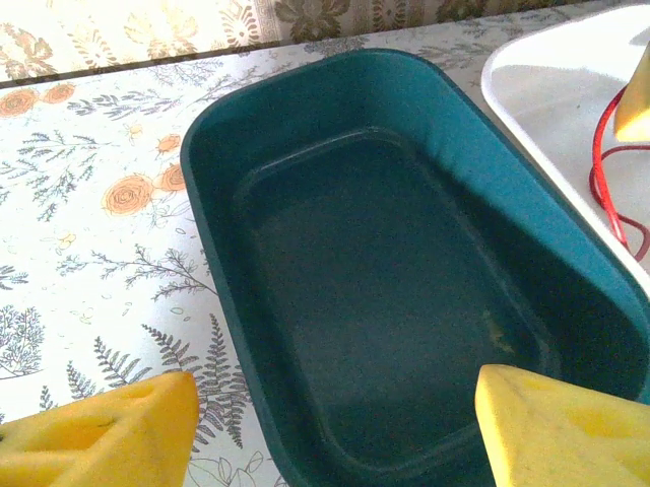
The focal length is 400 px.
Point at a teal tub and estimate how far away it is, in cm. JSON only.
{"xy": [386, 304], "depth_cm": 23.3}
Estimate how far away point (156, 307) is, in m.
0.248
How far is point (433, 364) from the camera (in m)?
0.214
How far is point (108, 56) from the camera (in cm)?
37.9
